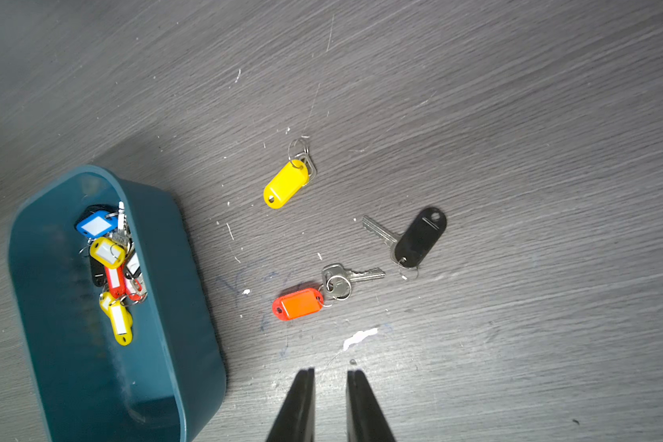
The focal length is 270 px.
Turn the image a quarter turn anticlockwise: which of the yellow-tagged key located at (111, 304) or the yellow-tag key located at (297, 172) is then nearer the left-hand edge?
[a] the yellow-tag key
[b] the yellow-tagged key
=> [a] the yellow-tag key
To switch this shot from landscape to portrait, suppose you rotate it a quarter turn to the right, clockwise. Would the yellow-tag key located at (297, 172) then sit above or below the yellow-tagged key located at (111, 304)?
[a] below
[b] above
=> [a] below
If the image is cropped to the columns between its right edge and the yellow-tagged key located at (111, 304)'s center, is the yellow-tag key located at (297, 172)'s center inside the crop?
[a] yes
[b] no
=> [a] yes
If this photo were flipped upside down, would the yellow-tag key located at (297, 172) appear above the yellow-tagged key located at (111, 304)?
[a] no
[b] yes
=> [a] no
